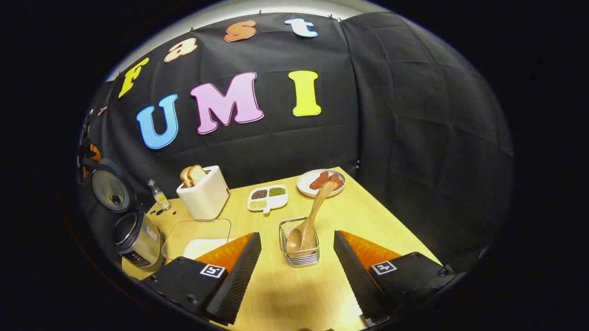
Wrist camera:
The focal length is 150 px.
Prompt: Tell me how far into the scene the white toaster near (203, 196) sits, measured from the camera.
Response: 17.0 inches

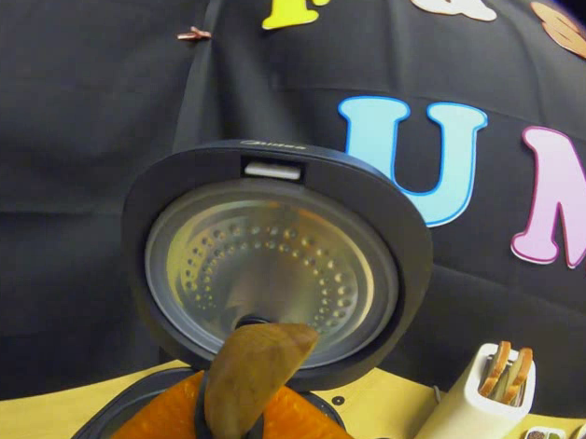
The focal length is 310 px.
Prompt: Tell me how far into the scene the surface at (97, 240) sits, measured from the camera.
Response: 33.6 inches

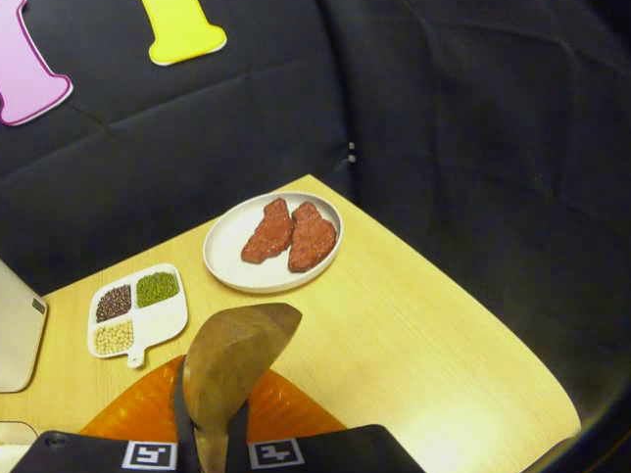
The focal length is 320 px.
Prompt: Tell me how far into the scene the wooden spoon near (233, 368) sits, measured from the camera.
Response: 3.6 inches

